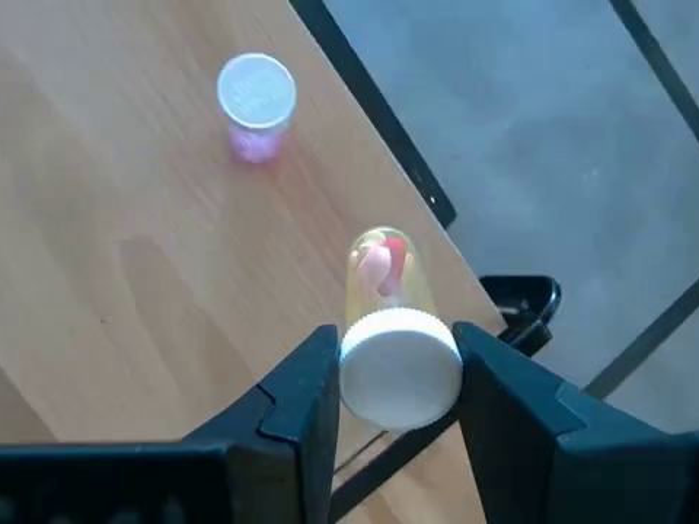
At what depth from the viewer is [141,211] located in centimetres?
20.7

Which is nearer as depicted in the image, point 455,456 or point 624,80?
point 455,456

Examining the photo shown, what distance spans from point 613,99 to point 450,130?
0.57 metres

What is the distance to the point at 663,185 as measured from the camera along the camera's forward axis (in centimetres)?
148.2

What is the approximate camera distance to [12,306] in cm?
19.5

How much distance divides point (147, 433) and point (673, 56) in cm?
189.0

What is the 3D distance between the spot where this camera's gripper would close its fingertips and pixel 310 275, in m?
0.12

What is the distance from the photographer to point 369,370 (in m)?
0.09

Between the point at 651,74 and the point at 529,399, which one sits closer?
the point at 529,399

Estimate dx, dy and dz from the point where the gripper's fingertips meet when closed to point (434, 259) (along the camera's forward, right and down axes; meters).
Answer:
(0.126, 0.031, -0.020)

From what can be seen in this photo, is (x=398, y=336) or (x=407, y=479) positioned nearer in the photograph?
(x=398, y=336)

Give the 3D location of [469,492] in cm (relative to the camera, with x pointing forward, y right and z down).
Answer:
(39.3, 10.1, 19.4)

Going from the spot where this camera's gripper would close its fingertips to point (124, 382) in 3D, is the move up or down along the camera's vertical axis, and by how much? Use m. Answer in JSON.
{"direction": "down", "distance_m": 0.033}

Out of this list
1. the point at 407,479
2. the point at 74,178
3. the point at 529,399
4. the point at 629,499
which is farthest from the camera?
the point at 407,479

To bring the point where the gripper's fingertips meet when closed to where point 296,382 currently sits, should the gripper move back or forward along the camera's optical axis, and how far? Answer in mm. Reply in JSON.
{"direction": "back", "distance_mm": 34}

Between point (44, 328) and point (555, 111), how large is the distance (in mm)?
1489

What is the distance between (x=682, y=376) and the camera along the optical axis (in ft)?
4.89

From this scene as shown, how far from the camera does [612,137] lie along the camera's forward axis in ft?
4.73

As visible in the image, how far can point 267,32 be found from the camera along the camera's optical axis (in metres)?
0.22

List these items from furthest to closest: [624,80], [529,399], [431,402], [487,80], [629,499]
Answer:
[624,80]
[487,80]
[431,402]
[529,399]
[629,499]

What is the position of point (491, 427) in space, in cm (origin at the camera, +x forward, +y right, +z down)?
(7.8, 2.4, 2.8)

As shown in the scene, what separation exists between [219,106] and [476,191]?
119.4 centimetres

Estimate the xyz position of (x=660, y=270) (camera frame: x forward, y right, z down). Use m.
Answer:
(1.474, 0.988, 0.026)

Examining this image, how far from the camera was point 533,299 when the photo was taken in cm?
38.4

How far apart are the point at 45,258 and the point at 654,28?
6.136 ft

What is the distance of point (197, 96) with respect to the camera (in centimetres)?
21.4

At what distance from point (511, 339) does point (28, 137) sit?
0.23m
